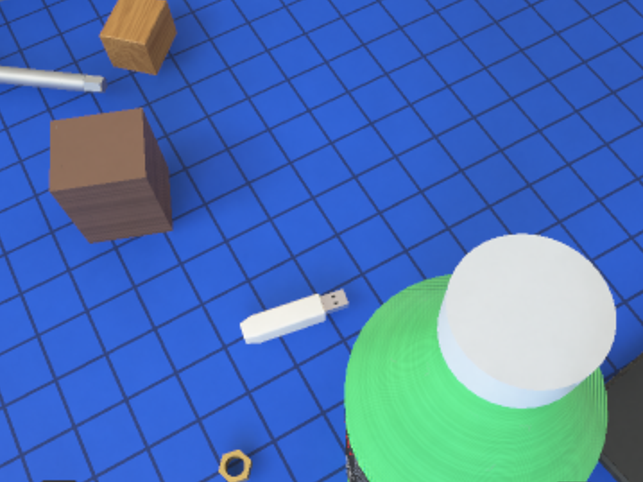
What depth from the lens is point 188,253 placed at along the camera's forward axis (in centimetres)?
34.4

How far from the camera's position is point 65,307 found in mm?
333

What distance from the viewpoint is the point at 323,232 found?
346 millimetres

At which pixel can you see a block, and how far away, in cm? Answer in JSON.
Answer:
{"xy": [110, 176], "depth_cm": 30.5}

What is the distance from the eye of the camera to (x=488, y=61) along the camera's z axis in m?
0.394

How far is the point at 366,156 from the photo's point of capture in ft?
1.203

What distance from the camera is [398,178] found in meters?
0.360

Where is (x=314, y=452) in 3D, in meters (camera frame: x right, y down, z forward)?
(-0.003, 0.094, 0.295)

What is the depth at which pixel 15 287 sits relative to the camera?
0.339 metres

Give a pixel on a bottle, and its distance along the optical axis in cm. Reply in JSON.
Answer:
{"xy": [505, 353], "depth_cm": 11.5}

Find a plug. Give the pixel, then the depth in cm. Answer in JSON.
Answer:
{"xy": [291, 316], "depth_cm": 31.3}

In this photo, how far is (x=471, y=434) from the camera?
0.453ft

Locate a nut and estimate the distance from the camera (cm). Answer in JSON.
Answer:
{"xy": [228, 459], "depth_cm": 29.0}
